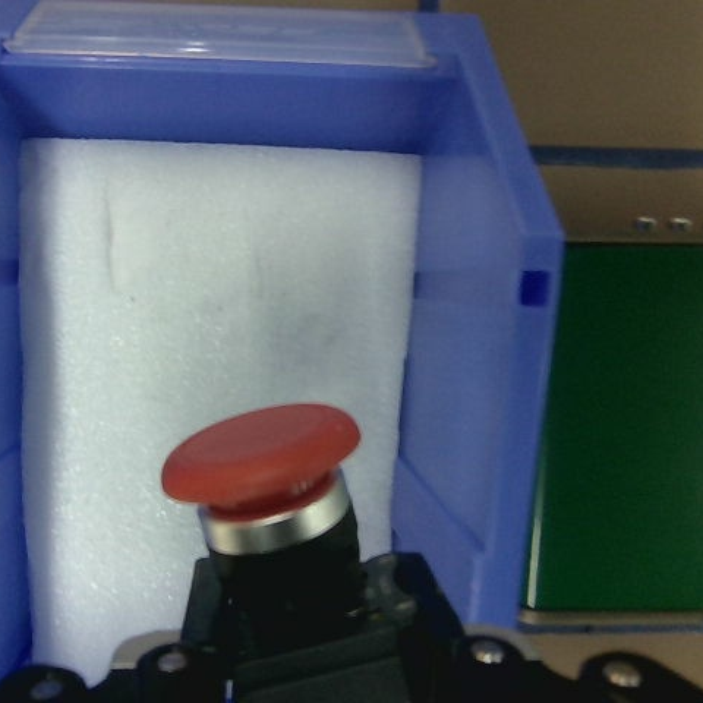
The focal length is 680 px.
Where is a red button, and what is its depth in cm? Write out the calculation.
Pixel: (265, 460)
Endpoints: (163, 487), (359, 438)
Size in the image = sqrt((359 - 163)^2 + (487 - 438)^2) = 202 px
Physical size: about 4.4 cm
Distance from the camera = focal length * physical size / size in the image = 680 * 4.4 / 202 = 14.8 cm
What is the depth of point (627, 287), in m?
0.26
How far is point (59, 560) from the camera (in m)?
0.30
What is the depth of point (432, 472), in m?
0.26
